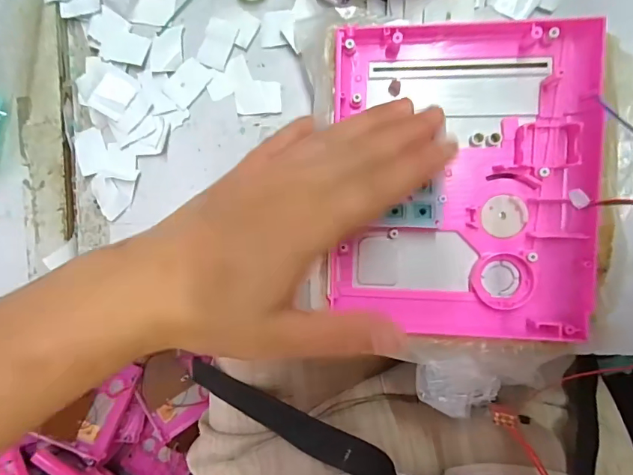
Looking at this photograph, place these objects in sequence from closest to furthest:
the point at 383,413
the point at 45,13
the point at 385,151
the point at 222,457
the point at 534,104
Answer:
1. the point at 385,151
2. the point at 534,104
3. the point at 45,13
4. the point at 383,413
5. the point at 222,457

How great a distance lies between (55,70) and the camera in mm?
274

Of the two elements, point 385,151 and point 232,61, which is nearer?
point 385,151

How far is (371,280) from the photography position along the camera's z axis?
255mm

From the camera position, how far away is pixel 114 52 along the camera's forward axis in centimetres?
27.4

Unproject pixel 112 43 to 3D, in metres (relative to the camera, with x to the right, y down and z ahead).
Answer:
(-0.132, -0.125, 0.274)

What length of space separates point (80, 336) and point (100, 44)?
19.6 cm

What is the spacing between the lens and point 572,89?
23.4 centimetres

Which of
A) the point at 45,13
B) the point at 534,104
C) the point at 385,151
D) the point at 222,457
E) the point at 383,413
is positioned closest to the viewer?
the point at 385,151

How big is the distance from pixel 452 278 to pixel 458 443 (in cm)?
12.9

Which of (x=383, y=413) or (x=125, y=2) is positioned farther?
(x=383, y=413)

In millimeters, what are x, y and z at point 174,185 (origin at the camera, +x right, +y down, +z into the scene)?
(-96, -35, 287)

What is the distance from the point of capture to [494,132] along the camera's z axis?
0.794 feet

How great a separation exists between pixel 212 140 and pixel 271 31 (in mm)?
77

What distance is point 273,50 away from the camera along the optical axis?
0.274 metres

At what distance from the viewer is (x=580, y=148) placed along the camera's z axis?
0.234m

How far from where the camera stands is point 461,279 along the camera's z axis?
0.829 feet

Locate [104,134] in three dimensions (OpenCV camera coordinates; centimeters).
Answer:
(-14.2, -6.9, 28.4)

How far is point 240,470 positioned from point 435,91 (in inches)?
12.33

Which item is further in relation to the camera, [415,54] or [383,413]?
[383,413]

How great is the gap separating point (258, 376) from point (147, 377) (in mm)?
391

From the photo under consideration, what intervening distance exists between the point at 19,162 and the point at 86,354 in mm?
173

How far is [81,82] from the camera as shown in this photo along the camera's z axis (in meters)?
0.278
